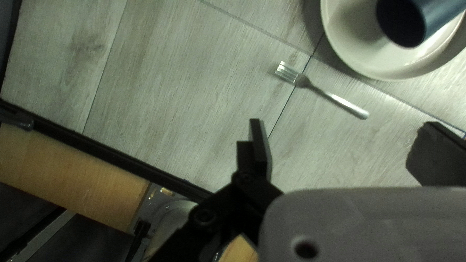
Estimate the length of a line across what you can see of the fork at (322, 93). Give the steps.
True size: about 18.1 cm
Endpoints: (277, 67), (365, 119)
Size in the image = sqrt((365 - 277)^2 + (119 - 67)^2) = 102 px
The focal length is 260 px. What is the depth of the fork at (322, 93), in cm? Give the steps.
Distance = focal length * true size / size in the image = 260 * 18.1 / 102 = 46.1 cm
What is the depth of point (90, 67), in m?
0.455
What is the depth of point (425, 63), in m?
0.427
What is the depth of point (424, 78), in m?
0.444
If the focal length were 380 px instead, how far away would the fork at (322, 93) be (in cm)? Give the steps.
Distance = focal length * true size / size in the image = 380 * 18.1 / 102 = 67.4 cm
